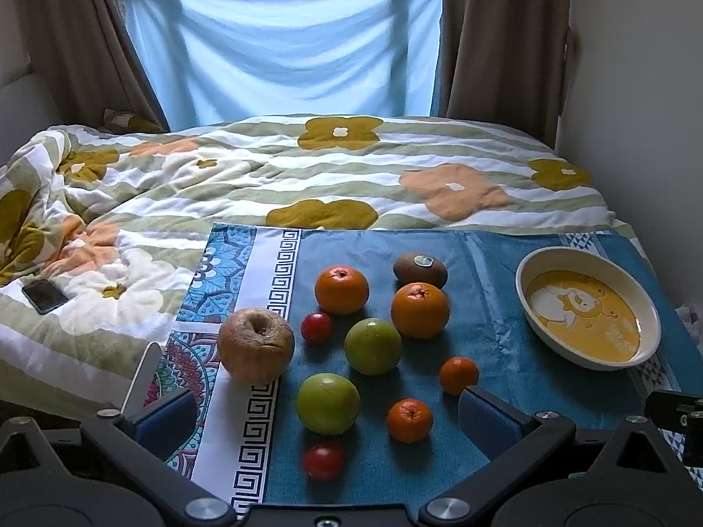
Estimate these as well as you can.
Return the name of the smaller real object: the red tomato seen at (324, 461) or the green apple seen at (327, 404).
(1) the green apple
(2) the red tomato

2

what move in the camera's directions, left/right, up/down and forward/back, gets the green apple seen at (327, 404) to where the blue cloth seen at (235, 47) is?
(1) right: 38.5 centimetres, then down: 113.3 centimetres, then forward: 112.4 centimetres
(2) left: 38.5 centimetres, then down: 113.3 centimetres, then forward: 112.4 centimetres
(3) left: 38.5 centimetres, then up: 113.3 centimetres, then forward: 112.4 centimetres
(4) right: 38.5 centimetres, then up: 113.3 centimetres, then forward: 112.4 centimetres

3

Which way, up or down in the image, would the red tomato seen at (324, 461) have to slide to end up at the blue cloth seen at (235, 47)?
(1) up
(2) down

1

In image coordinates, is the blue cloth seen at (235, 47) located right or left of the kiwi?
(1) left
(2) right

1

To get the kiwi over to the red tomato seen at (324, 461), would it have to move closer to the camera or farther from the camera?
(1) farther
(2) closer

2

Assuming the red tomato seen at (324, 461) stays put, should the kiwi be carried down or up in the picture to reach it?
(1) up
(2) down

2

